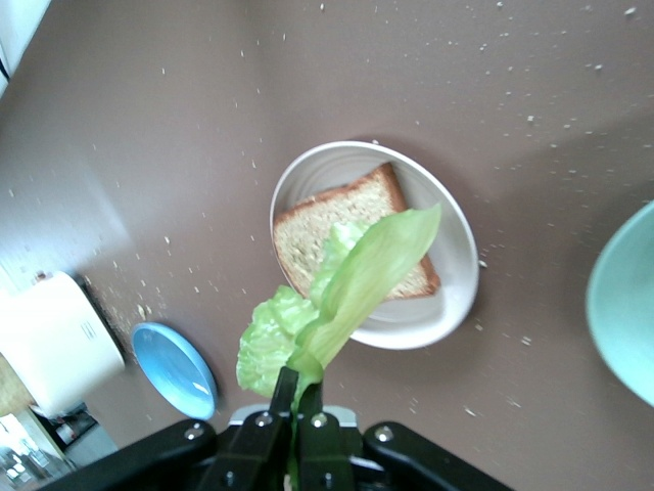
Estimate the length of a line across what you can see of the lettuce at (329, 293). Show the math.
Real size ≈ 10.3 cm
Edges: (250, 389), (397, 213)
Size in pixels = √((397 − 250)² + (389 − 213)²) = 229 px
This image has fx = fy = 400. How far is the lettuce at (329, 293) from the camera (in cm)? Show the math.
Distance from the camera = focal length × real size ÷ size in pixels = 400 × 10.3 ÷ 229 = 18.0 cm
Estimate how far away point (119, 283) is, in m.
0.690
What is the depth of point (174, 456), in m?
0.100
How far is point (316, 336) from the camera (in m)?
0.162
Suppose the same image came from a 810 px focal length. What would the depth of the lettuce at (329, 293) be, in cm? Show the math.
Distance from the camera = focal length × real size ÷ size in pixels = 810 × 10.3 ÷ 229 = 36.4 cm
